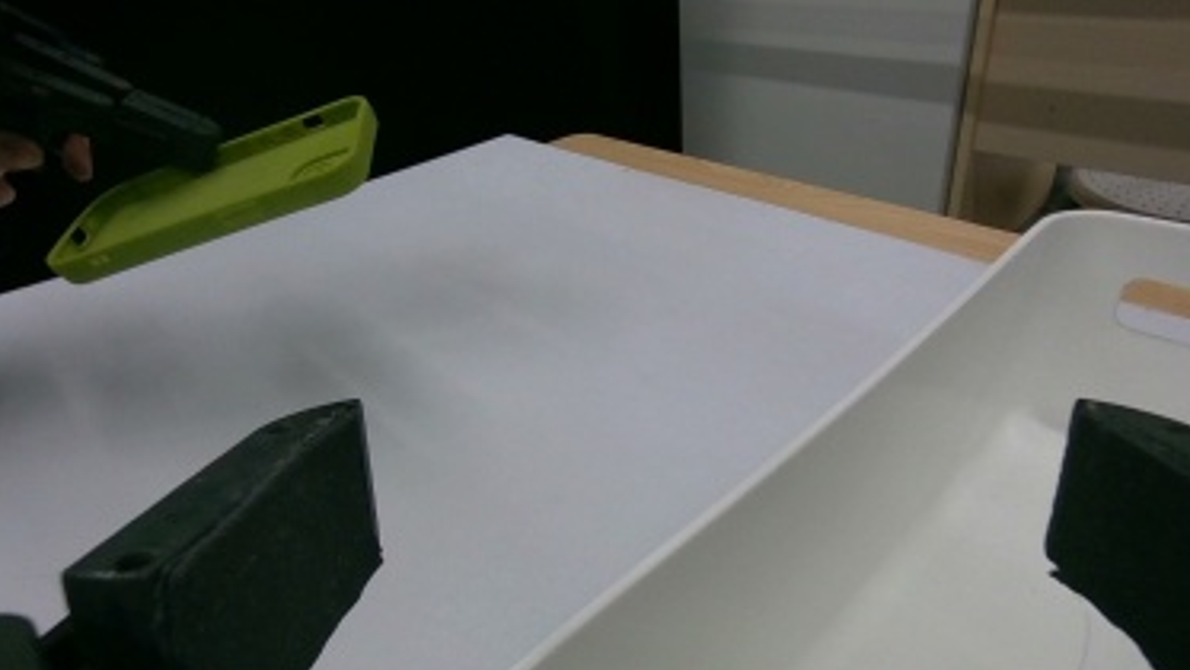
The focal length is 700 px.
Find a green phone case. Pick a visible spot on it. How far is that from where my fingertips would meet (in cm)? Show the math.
Where the fingertips would meet: pixel (701, 416), depth ≈ 11.2 cm
Green phone case: pixel (291, 164), depth ≈ 31.5 cm
Ahead = object depth − fingertip depth = 31.5 − 11.2 = 20.3 cm
Right of the fingertips ≈ -17.1 cm
Down from the fingertips ≈ -10.3 cm
Straight-line distance = √(ahead² + right² + down²) = √(20.3² + (-17.1)² + (-10.3)²) = 28.5 cm
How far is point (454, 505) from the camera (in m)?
0.29
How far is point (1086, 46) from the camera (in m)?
1.17
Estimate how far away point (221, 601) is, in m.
0.06
